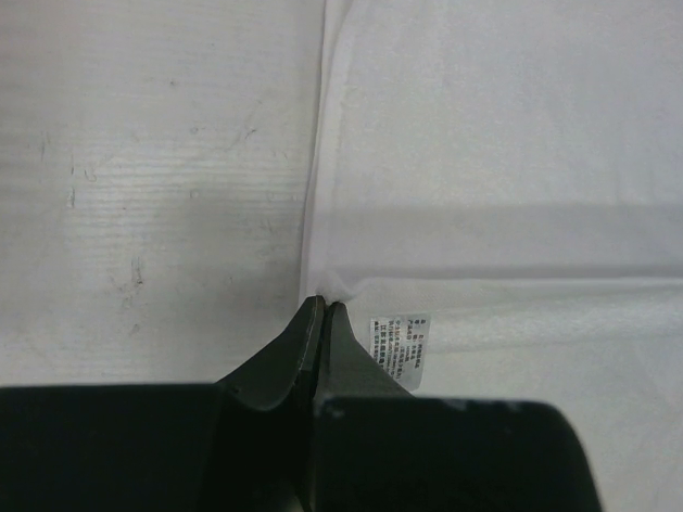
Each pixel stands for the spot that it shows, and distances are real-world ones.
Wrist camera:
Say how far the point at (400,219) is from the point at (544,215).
9.7cm
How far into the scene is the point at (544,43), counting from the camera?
25.3cm
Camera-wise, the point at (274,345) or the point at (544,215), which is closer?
The point at (274,345)
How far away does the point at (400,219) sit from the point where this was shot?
22.8cm
